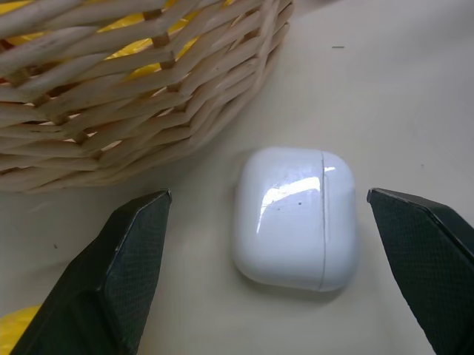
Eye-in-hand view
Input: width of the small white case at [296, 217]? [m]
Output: Around 0.043 metres across.
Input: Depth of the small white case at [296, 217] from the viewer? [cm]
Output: Around 9.9 centimetres.
